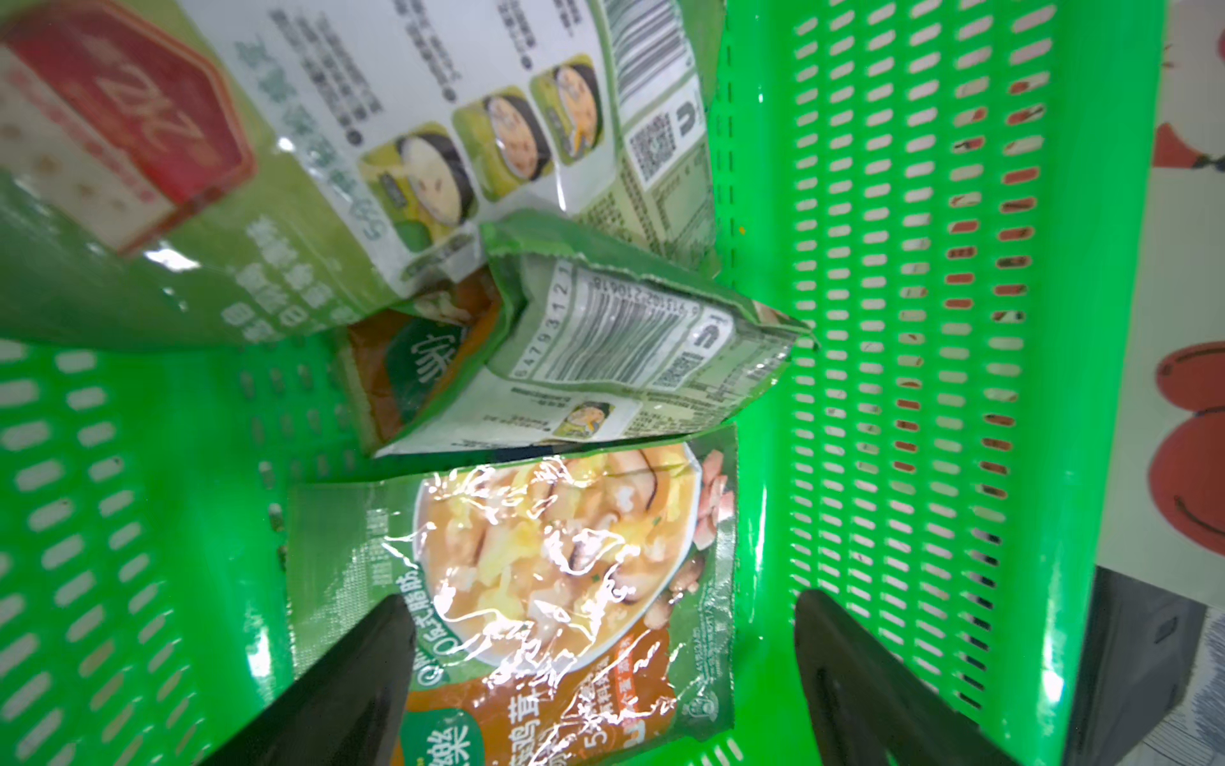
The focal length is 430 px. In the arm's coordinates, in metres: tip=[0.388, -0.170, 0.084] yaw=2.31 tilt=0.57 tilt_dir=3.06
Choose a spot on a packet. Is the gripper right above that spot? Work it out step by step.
Packet: pixel (559, 567)
Where the gripper would land: (540, 524)
Gap right in the image ≈ 0.006 m
Gap up in the image ≈ -0.015 m
Image right, in the arm's axes = (cos(yaw), sin(yaw)) = (cos(2.31), sin(2.31)) = (-0.674, 0.739)
Image up, in the arm's axes = (-sin(yaw), cos(yaw)) = (-0.739, -0.674)
Move = gap right × image right + gap up × image up = 0.006 × (-0.674, 0.739) + (-0.015) × (-0.739, -0.674) = (0.007, 0.015) m
Target = tip + move = (0.388, -0.170) + (0.007, 0.015) = (0.395, -0.155) m
Distance to move = √(0.007² + 0.015²) = 0.017 m
Lined up (within 0.02 m)? 0.017 < 0.02, so yes
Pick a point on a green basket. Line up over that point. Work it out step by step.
Green basket: pixel (933, 136)
Where the gripper would land: (540, 524)
Gap right in the image ≈ 0.112 m
Gap up in the image ≈ 0.114 m
Image right, in the arm's axes = (cos(yaw), sin(yaw)) = (cos(2.31), sin(2.31)) = (-0.674, 0.739)
Image up, in the arm's axes = (-sin(yaw), cos(yaw)) = (-0.739, -0.674)
Move = gap right × image right + gap up × image up = 0.112 × (-0.674, 0.739) + 0.114 × (-0.739, -0.674) = (-0.160, 0.006) m
Target = tip + move = (0.388, -0.170) + (-0.160, 0.006) = (0.228, -0.164) m
Distance to move = √((-0.160)² + 0.006²) = 0.160 m
Lined up to begin with (within 0.02 m)? 0.160 ≥ 0.02, so no
